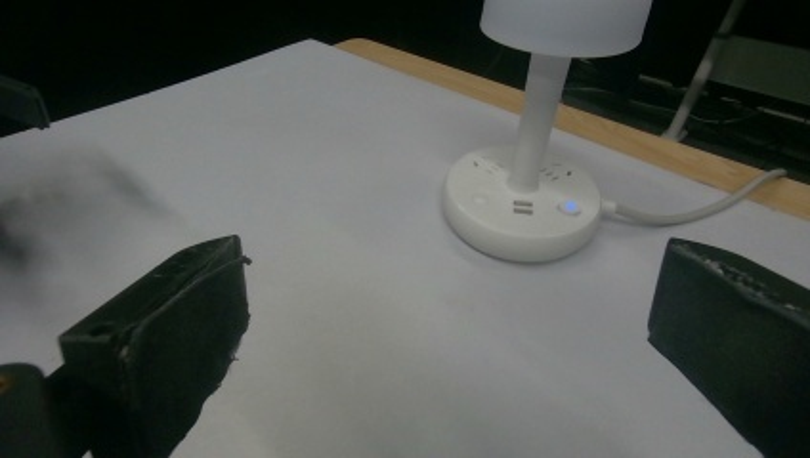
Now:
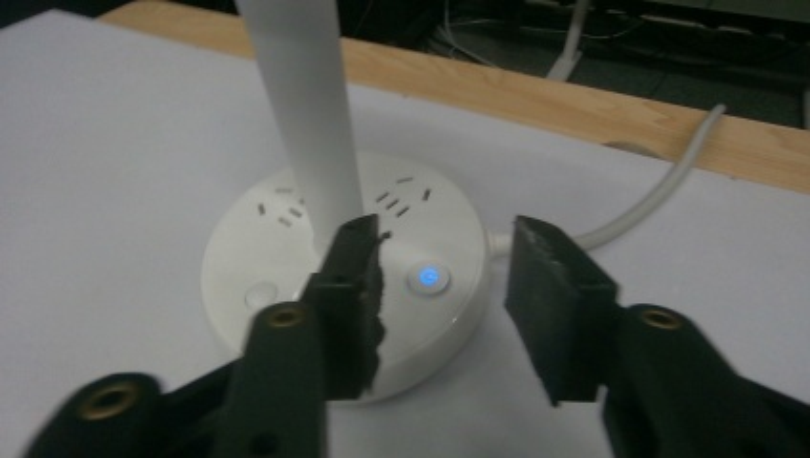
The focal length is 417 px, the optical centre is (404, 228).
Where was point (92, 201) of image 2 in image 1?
[360, 149]
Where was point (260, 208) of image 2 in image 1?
[475, 163]
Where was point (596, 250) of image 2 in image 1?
[665, 227]
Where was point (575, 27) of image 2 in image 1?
[685, 108]
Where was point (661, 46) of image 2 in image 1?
[775, 139]
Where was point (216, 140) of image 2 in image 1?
[427, 130]
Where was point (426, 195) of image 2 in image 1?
[569, 174]
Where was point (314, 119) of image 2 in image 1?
[542, 113]
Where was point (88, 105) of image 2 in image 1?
[345, 99]
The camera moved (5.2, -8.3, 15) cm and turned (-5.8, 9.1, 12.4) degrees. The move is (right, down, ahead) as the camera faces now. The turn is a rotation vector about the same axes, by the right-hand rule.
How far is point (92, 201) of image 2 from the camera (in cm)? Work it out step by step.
Match in image 1: (360, 149)
Lens distortion: small
Corrected for the turn = (360, 149) rotated by (5.8, -9.1, -12.4) degrees = (268, 121)
Shift in x = 268 - 92 = 176 px
Pixels from centre = 268 - 404 = -136 px
Depth = (focal length * move right - pixels from centre * move ahead) / shift = (417 * 5.2 - (-136) * 15) / 176 = (2168.4 - (-2040)) / 176 = 4208.4 / 176 = 23.9 cm
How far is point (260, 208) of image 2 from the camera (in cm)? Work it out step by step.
Match in image 1: (475, 163)
Lens distortion: small
Corrected for the turn = (475, 163) rotated by (5.8, -9.1, -12.4) degrees = (389, 113)
Shift in x = 389 - 260 = 129 px
Pixels from centre = 389 - 404 = -15 px
Depth = (focal length * move right - pixels from centre * move ahead) / shift = (417 * 5.2 - (-15) * 15) / 129 = (2168.4 - (-225)) / 129 = 2393.4 / 129 = 18.6 cm
